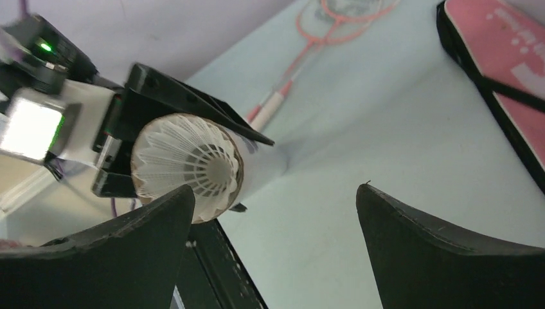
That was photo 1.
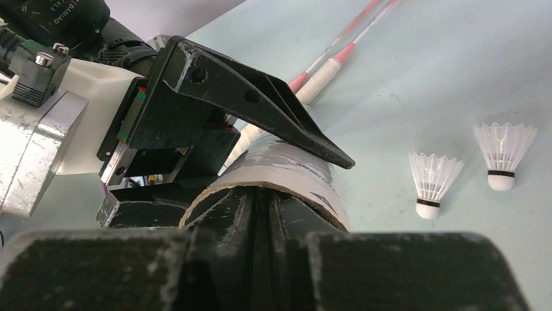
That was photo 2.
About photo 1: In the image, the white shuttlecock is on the left.
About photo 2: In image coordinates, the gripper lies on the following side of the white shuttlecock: left.
